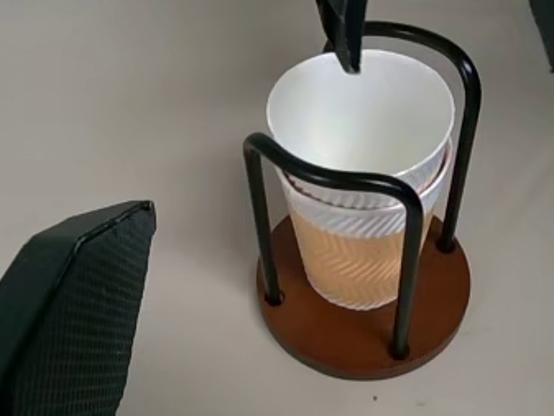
Of the paper cup seen at (359, 127) and the point at (0, 114), the one sitting further away is the point at (0, 114).
The point at (415, 120) has a depth from the camera of 0.26 m.
Of the point at (365, 247) and the point at (344, 398), nearest the camera position is the point at (365, 247).
Relative to the camera, the point at (433, 334) sits at a depth of 0.29 m.
From the look of it, the point at (369, 281) is 0.27 m from the camera.
